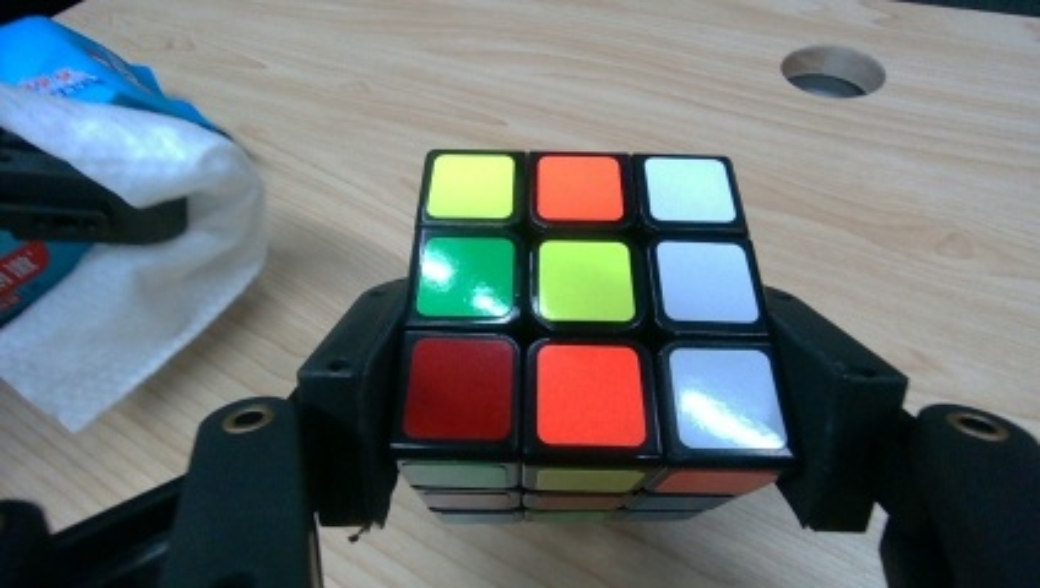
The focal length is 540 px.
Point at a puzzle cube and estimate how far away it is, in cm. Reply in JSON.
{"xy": [582, 282], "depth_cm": 7.2}
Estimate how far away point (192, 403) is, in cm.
19.5
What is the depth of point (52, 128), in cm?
14.6
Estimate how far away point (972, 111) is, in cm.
24.9
